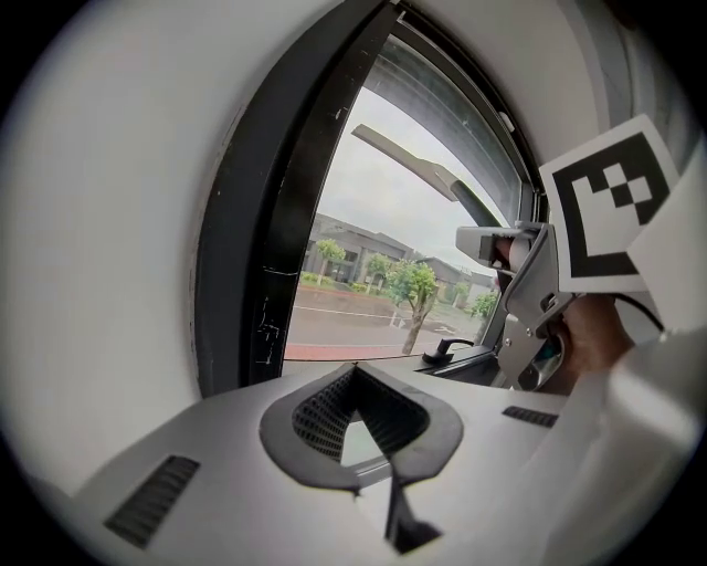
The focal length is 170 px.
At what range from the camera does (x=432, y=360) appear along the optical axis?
365mm

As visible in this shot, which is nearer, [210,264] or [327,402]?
[327,402]

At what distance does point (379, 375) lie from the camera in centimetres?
8.5

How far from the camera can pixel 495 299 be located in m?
0.576

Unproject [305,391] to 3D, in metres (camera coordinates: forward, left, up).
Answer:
(0.069, 0.022, -0.052)

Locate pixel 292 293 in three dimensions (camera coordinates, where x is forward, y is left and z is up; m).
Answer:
(0.149, 0.057, -0.011)

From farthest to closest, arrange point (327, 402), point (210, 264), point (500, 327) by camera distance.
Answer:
point (500, 327)
point (210, 264)
point (327, 402)

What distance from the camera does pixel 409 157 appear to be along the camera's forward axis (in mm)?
211

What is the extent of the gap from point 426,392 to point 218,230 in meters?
0.154

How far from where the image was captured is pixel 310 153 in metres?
0.123

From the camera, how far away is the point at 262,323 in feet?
0.467

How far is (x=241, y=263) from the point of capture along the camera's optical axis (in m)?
0.106

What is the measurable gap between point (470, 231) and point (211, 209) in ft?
0.682

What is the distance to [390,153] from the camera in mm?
208

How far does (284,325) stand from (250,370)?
0.066 meters

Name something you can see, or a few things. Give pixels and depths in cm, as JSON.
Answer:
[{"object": "blade", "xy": [403, 160], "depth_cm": 21.6}]

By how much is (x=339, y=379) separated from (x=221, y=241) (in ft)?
0.386

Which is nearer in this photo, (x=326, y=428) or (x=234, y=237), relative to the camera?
(x=326, y=428)
